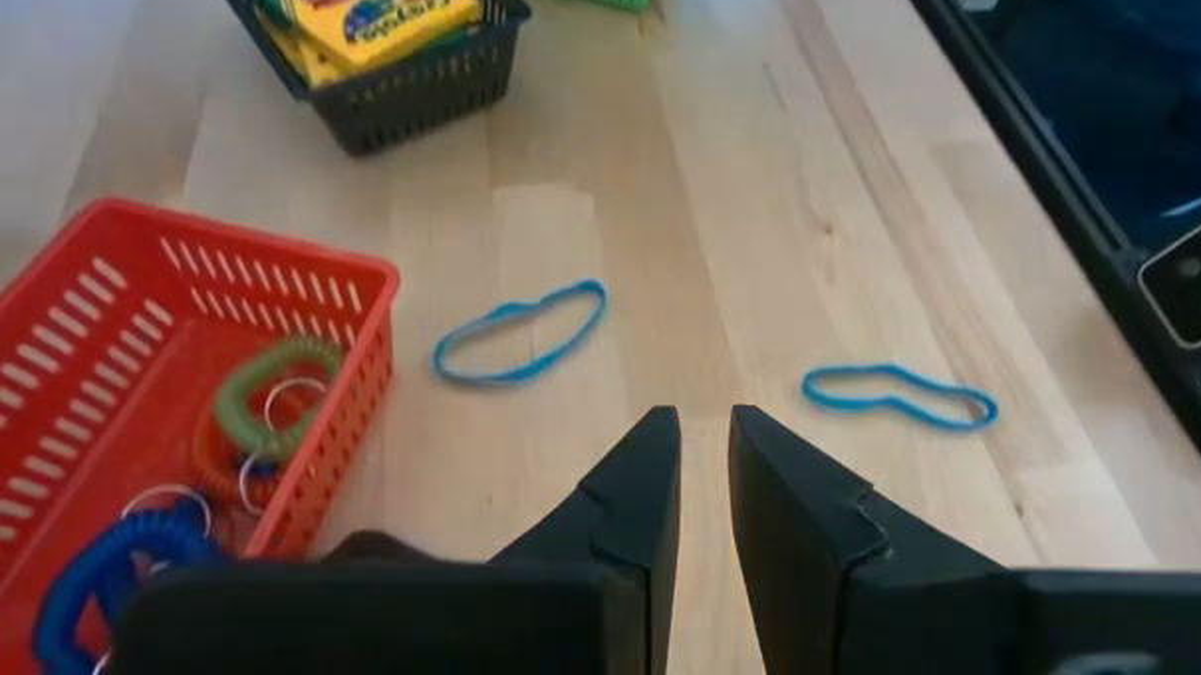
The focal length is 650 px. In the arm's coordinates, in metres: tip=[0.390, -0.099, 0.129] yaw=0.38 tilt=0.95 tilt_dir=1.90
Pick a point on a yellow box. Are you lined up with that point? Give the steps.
Yellow box: at (372, 8)
Where the gripper would land if lowered straight down: (641, 599)
Gap right in the picture ≈ -0.133 m
Gap up in the picture ≈ 0.245 m
Picture right, in the arm's axes = (cos(yaw), sin(yaw)) = (cos(0.38), sin(0.38)) = (0.929, 0.371)
Picture up, in the arm's axes = (-sin(yaw), cos(yaw)) = (-0.371, 0.929)
Move = gap right × picture right + gap up × picture up = -0.133 × (0.929, 0.371) + 0.245 × (-0.371, 0.929) = (-0.214, 0.178) m
Target = tip + move = (0.390, -0.099) + (-0.214, 0.178) = (0.176, 0.079) m
Distance to move = √((-0.214)² + 0.178²) = 0.278 m
Lined up (within 0.02 m)? 0.278 ≥ 0.02, so no
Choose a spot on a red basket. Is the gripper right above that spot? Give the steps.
Red basket: at (161, 290)
Where the gripper would land if lowered straight down: (641, 599)
Gap right in the picture ≈ -0.186 m
Gap up in the picture ≈ 0.100 m
Picture right, in the arm's axes = (cos(yaw), sin(yaw)) = (cos(0.38), sin(0.38)) = (0.929, 0.371)
Picture up, in the arm's axes = (-sin(yaw), cos(yaw)) = (-0.371, 0.929)
Move = gap right × picture right + gap up × picture up = -0.186 × (0.929, 0.371) + 0.100 × (-0.371, 0.929) = (-0.210, 0.024) m
Target = tip + move = (0.390, -0.099) + (-0.210, 0.024) = (0.180, -0.075) m
Distance to move = √((-0.210)² + 0.024²) = 0.211 m
Lined up (within 0.02 m)? 0.211 ≥ 0.02, so no
